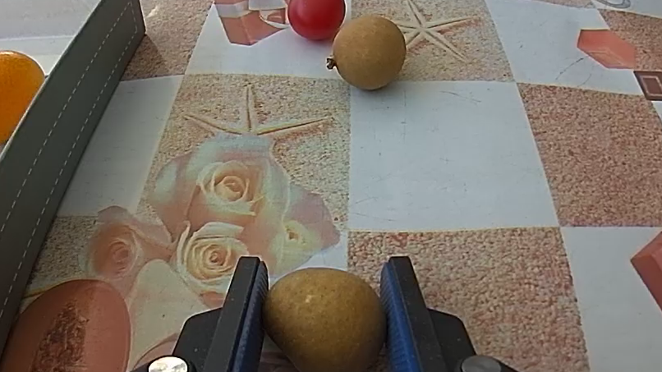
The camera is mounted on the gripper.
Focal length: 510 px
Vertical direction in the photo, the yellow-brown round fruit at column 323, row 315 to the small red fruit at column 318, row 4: up.
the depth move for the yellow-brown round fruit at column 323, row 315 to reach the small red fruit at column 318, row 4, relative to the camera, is farther
